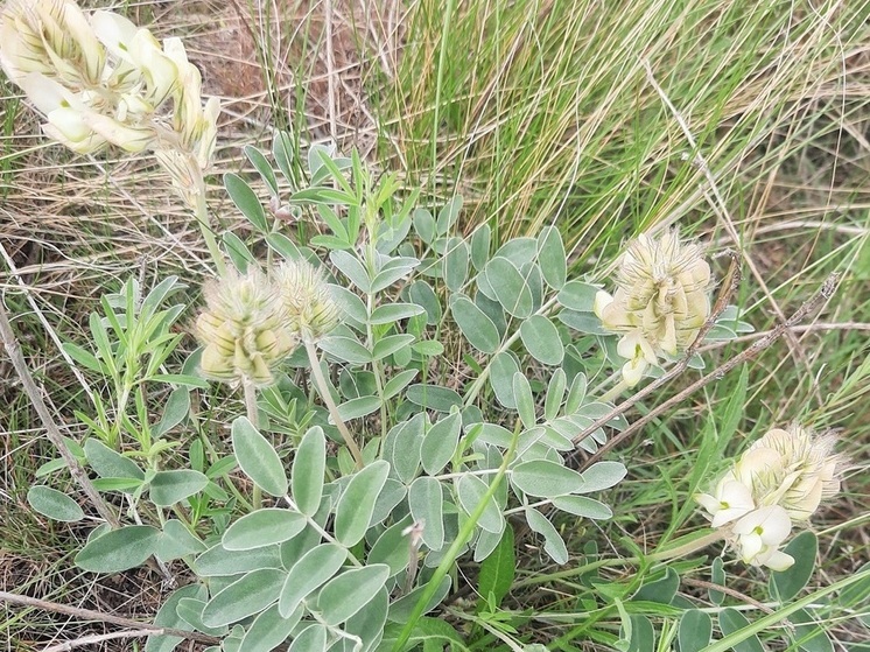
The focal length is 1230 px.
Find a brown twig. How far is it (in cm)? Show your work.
Position in the image: (720, 370)
Endpoints: (580, 468), (839, 277)
Size in the image = √((839 − 580)² + (468 − 277)²) = 322 px
Real size ≈ 10.6 cm
Depth = focal length × real size / size in the image = 1230 × 10.6 / 322 = 40.5 cm
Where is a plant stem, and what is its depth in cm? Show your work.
Position in the image: (331, 402)
Endpoints: (304, 339), (360, 468)
Size in the image = √((360 − 304)² + (468 − 339)²) = 141 px
Real size ≈ 4.7 cm
Depth = focal length × real size / size in the image = 1230 × 4.7 / 141 = 41.0 cm
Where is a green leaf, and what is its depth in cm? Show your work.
Position in the image: (309, 471)
Endpoints: (304, 513), (315, 426)
Size in the image = √((315 − 304)² + (513 − 426)²) = 88 px
Real size ≈ 2.8 cm
Depth = focal length × real size / size in the image = 1230 × 2.8 / 88 = 39.1 cm
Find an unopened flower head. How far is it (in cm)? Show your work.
Position in the image: (657, 300)
Endpoints: (626, 381), (678, 236)
Size in the image = √((678 − 626)² + (381 − 236)²) = 154 px
Real size ≈ 5.0 cm
Depth = focal length × real size / size in the image = 1230 × 5.0 / 154 = 39.9 cm
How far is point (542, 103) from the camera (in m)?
0.618
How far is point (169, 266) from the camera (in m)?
0.595
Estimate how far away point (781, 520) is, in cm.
39.3
